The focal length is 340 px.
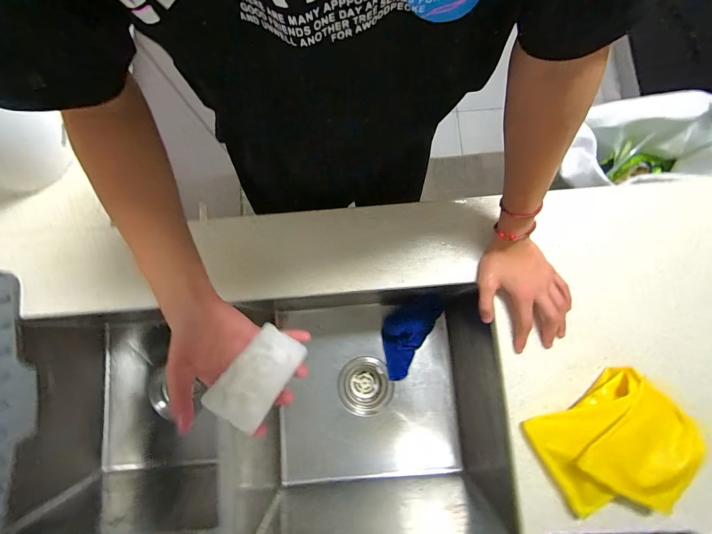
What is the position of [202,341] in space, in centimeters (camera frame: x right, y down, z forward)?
(-15.3, 7.4, 33.4)

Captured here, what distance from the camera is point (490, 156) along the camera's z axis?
4.298ft

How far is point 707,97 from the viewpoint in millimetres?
566

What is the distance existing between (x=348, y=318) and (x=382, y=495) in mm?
323

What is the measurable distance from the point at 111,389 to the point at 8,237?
32.5cm

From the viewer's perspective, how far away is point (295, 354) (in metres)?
0.363

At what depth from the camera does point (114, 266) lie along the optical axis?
0.500 metres

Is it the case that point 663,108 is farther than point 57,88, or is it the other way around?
point 663,108

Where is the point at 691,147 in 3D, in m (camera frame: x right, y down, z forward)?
(0.599, -0.213, 0.601)

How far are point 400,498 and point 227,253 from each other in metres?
0.513

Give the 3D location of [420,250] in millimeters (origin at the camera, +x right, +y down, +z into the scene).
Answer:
(93, -23, 485)

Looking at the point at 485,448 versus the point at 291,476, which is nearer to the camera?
the point at 485,448

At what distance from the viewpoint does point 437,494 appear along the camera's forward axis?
0.587 meters

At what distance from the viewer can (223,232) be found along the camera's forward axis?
18.59 inches

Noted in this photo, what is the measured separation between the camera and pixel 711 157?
0.579 m

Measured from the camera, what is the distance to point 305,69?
0.376 meters

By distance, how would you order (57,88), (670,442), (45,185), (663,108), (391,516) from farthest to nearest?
(663,108) > (391,516) > (45,185) > (670,442) > (57,88)

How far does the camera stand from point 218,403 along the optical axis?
0.318m

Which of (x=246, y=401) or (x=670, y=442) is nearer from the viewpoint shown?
(x=246, y=401)

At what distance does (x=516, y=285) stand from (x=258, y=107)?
389 mm

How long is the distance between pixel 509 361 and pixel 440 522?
1.027 ft

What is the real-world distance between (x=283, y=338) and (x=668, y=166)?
0.769 metres

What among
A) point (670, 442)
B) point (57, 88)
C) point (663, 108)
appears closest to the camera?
point (57, 88)
